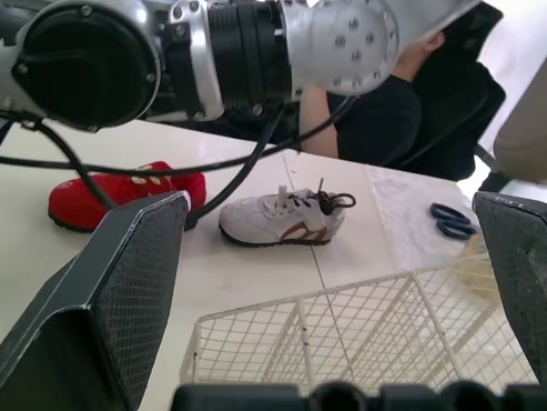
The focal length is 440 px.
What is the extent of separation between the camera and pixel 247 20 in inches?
9.30

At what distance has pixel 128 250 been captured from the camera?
73mm

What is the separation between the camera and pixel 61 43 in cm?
21.4

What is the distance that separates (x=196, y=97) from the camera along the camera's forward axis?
24.6 centimetres

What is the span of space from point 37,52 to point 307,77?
141mm

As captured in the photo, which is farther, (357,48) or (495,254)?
(357,48)

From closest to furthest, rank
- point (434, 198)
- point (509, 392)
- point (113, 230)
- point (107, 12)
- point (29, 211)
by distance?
1. point (509, 392)
2. point (113, 230)
3. point (107, 12)
4. point (29, 211)
5. point (434, 198)

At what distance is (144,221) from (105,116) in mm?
175

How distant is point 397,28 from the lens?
0.237 meters

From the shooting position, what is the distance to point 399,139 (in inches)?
37.75

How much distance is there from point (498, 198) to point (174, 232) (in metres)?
0.072

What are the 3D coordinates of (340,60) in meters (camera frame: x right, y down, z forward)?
(0.038, -0.083, 0.242)

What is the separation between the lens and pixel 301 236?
0.546m

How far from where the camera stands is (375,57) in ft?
0.786

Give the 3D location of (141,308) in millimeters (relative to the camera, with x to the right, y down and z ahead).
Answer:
(-23, 18, 77)

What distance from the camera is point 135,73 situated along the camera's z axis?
221mm

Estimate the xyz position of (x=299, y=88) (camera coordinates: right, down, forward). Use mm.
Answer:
(15, -70, 255)

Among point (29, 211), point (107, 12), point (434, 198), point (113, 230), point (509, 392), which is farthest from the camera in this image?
point (434, 198)

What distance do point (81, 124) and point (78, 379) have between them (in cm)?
20.2

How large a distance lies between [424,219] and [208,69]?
55.7 centimetres

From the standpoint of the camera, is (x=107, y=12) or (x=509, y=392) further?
(x=107, y=12)

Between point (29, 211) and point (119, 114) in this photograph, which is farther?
point (29, 211)
